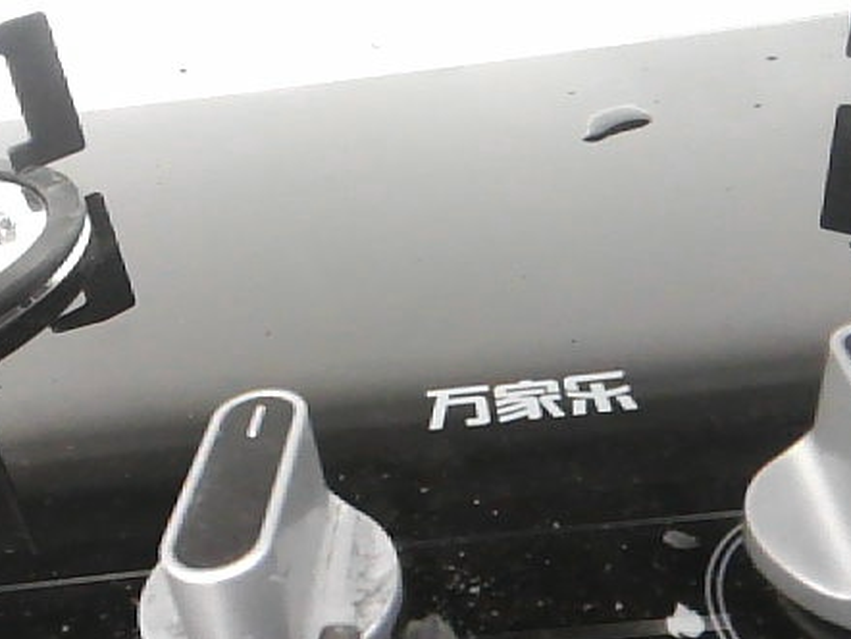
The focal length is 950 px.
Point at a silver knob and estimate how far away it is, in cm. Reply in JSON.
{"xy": [268, 562], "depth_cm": 12.7}
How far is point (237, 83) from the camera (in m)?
0.552
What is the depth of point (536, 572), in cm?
17.8
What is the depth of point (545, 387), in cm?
23.1
